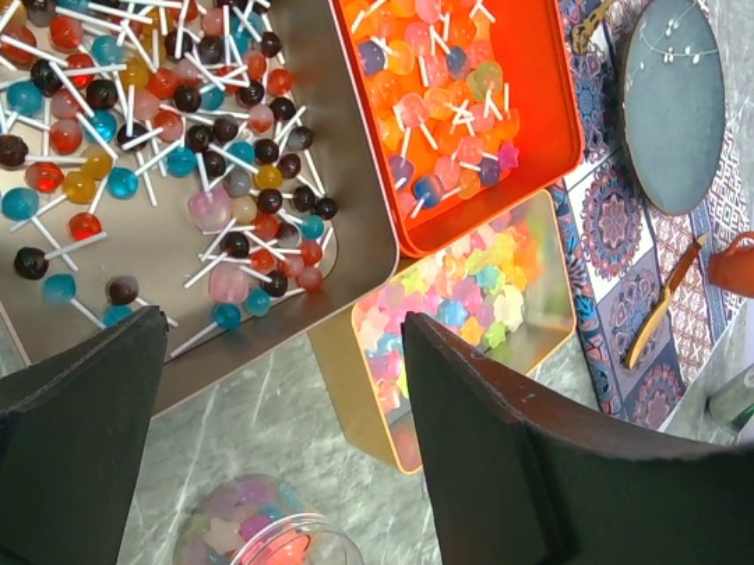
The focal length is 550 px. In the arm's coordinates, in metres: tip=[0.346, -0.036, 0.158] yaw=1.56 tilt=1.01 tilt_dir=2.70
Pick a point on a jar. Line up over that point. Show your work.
Jar: pixel (253, 536)
Spot straight below the gripper: (135, 292)
Gap right in the picture ≈ 0.050 m
Gap up in the picture ≈ -0.120 m
Picture right, in the arm's axes = (cos(yaw), sin(yaw)) = (cos(1.56), sin(1.56)) = (0.011, 1.000)
Picture up, in the arm's axes = (-sin(yaw), cos(yaw)) = (-1.000, 0.011)
Move = gap right × picture right + gap up × picture up = 0.050 × (0.011, 1.000) + (-0.120) × (-1.000, 0.011) = (0.121, 0.049) m
Target = tip + move = (0.346, -0.036) + (0.121, 0.049) = (0.467, 0.013) m
Distance to move = √(0.121² + 0.049²) = 0.131 m
Already lined up (within 0.02 m)? 0.131 ≥ 0.02, so no
